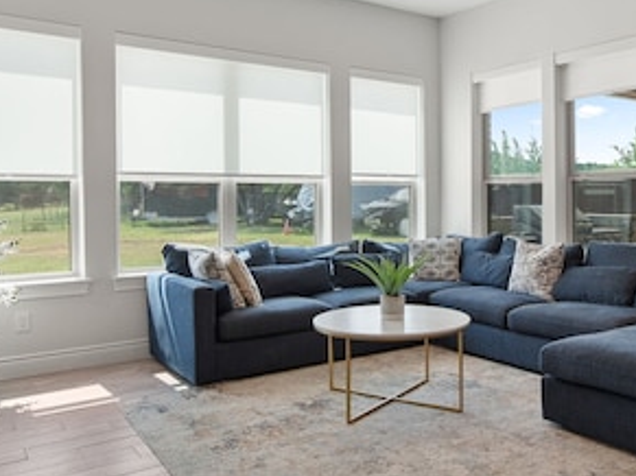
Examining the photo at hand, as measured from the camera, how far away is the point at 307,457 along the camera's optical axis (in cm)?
301

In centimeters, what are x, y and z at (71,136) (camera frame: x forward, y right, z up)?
(488, -174, 74)

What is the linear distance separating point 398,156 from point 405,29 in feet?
4.16

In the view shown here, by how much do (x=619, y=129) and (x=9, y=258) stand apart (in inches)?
186

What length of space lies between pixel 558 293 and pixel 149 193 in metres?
3.22

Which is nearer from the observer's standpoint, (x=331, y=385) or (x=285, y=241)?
(x=331, y=385)

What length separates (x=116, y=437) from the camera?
11.3ft

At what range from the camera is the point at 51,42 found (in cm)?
477

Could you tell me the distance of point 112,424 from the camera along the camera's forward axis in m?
3.64

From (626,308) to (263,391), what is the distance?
2382 millimetres

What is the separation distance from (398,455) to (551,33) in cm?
397

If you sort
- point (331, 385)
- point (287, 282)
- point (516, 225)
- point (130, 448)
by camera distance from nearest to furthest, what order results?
point (130, 448)
point (331, 385)
point (287, 282)
point (516, 225)

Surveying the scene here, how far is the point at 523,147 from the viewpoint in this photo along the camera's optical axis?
231 inches

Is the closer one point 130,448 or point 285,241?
point 130,448

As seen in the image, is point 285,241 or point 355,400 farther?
point 285,241

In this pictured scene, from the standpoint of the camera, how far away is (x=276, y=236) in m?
5.79

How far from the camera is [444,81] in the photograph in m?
6.50

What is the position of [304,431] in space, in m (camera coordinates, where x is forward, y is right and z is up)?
(3.34, -0.05, -0.98)

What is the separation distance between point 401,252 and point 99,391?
2.81 meters

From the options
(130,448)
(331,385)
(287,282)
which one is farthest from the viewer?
(287,282)

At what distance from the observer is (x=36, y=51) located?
15.5 feet

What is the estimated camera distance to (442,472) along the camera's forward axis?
275 cm

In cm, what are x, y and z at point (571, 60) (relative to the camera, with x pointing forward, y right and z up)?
(517, 217, 152)
